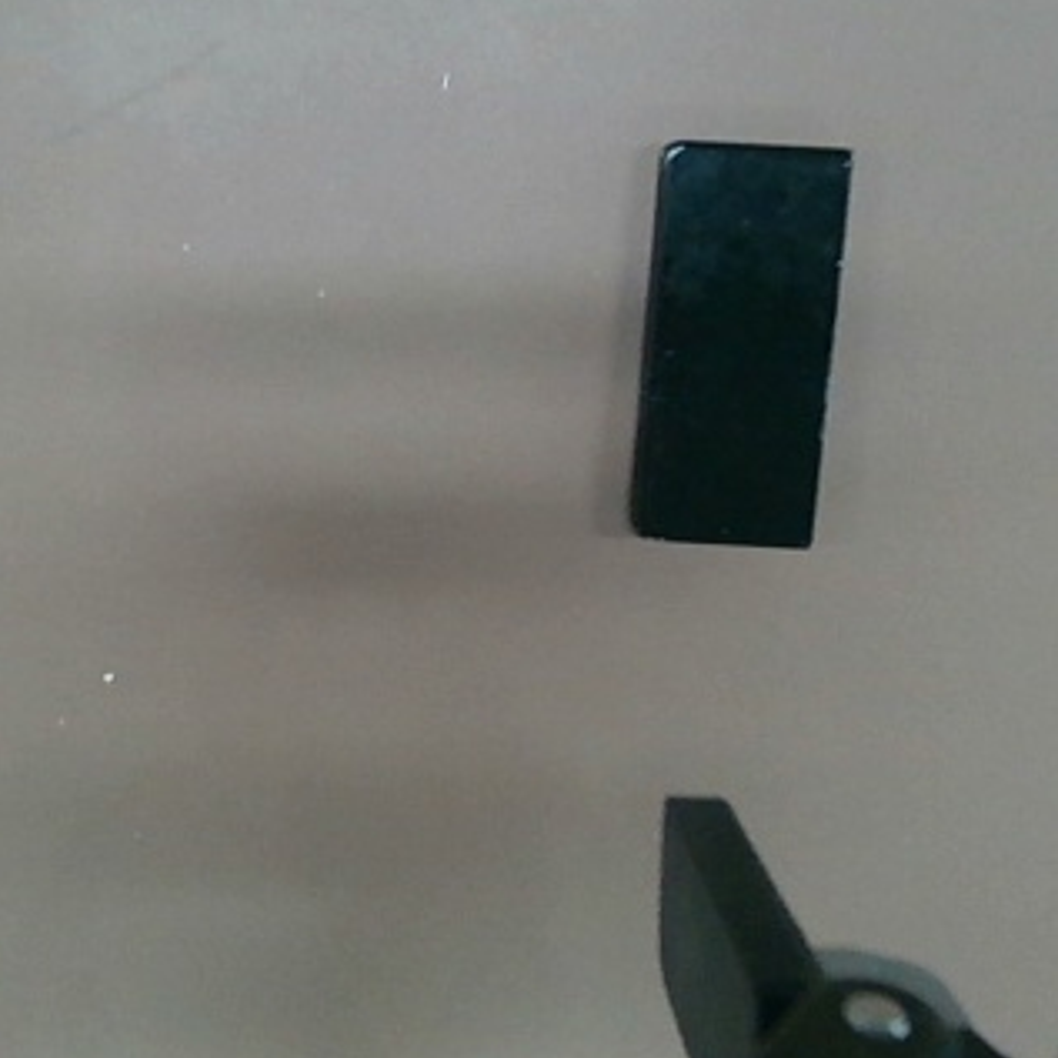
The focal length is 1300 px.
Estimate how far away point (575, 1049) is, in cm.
56.9
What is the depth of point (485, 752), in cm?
54.2
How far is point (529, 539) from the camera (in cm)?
52.5
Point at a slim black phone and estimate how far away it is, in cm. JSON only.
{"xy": [745, 342], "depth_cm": 50.1}
